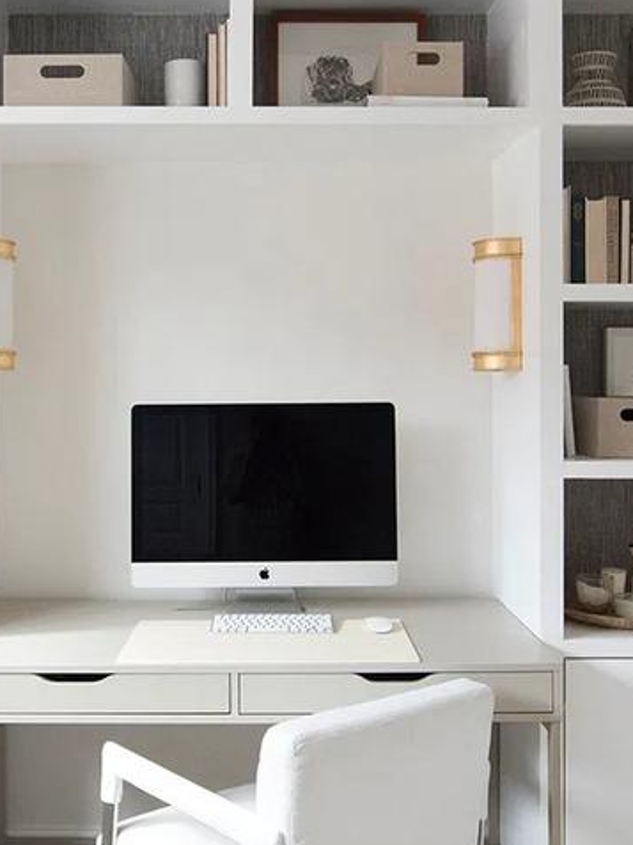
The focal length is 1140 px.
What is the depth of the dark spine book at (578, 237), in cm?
277.5
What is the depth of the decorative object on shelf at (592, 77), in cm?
284.6
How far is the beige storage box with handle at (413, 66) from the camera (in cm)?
275.6
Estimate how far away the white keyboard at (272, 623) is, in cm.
276.0
